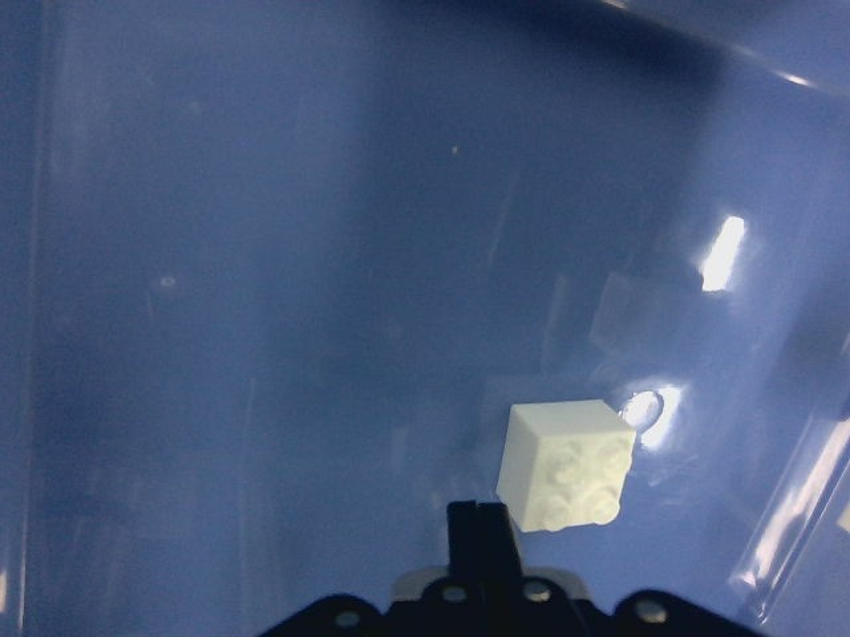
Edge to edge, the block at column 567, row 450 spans 3.7 centimetres.
